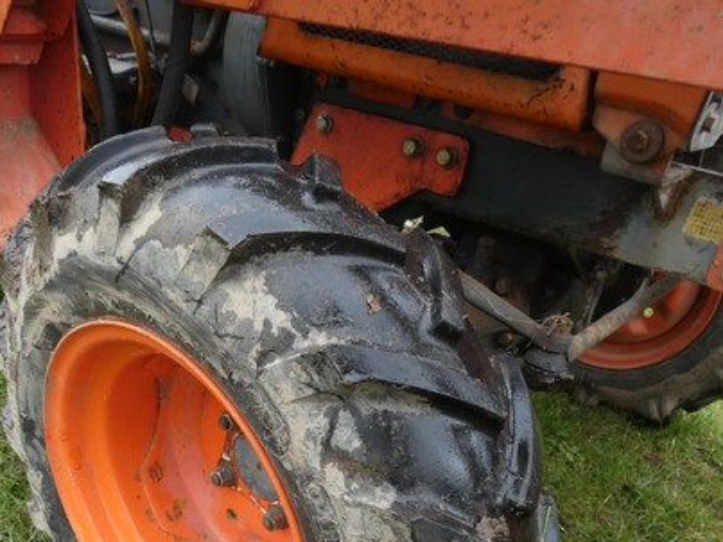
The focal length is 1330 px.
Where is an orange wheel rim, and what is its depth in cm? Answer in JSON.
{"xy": [178, 512], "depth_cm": 129.1}
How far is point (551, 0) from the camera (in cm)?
97.5
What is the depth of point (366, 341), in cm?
95.5
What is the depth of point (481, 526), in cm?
96.5
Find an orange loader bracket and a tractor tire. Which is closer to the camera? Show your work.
Orange loader bracket: pixel (383, 155), depth ≈ 125.3 cm
Tractor tire: pixel (278, 462), depth ≈ 99.5 cm
Comparison: 99.5 < 125.3
Closer: tractor tire
